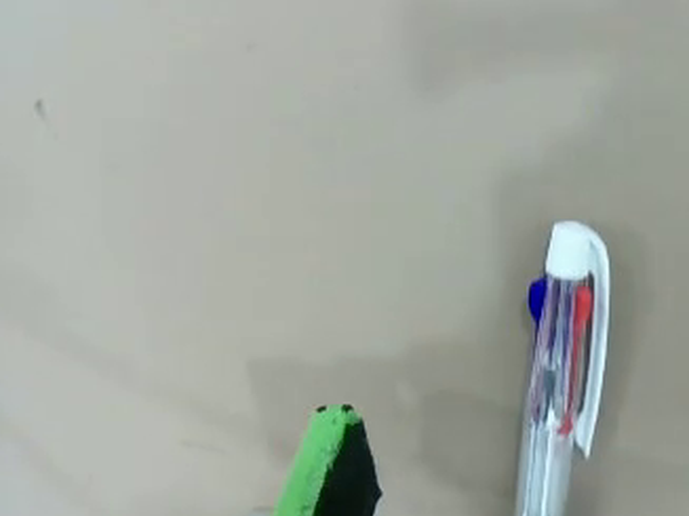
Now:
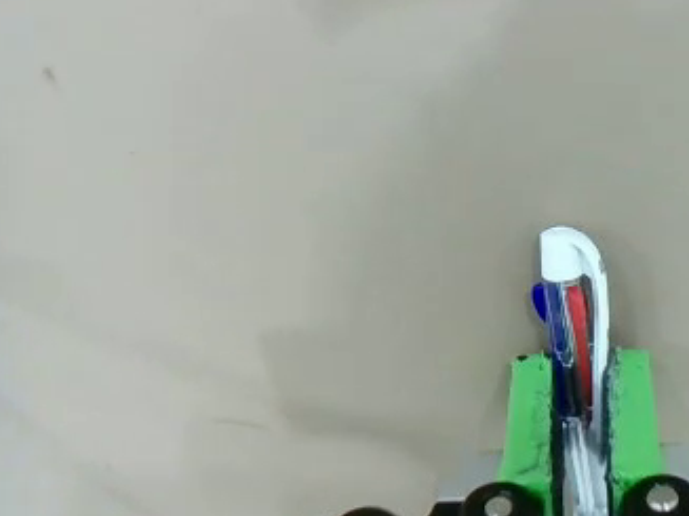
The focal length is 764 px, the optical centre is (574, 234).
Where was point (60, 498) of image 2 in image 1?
[45, 508]
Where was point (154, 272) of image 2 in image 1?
[123, 296]
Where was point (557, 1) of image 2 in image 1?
[475, 39]
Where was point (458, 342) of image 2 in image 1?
[396, 375]
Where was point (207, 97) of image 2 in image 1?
[166, 133]
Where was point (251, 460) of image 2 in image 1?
[212, 482]
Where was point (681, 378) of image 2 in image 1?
[620, 422]
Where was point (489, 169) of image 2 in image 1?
[418, 205]
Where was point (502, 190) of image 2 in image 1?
[431, 226]
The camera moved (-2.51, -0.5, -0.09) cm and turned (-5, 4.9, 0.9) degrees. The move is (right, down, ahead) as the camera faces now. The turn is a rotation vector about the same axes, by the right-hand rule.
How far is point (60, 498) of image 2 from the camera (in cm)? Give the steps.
Match in image 1: (45, 508)
Lens distortion: too large to triangulate
Estimated depth: about 16.2 cm
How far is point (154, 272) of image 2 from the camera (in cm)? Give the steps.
Match in image 1: (123, 296)
Lens distortion: too large to triangulate
Estimated depth: about 13.8 cm
